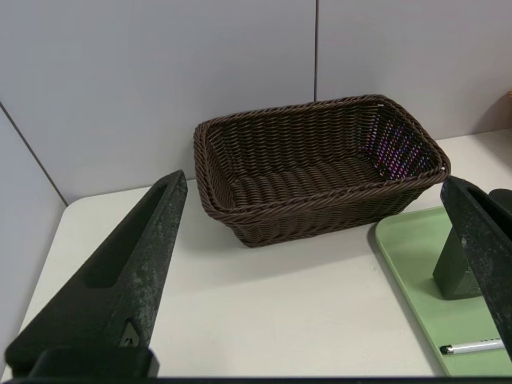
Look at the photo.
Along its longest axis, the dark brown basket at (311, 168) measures 29.3 cm.
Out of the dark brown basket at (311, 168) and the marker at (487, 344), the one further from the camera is the dark brown basket.
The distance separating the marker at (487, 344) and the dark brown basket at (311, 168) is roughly 32.5 cm.
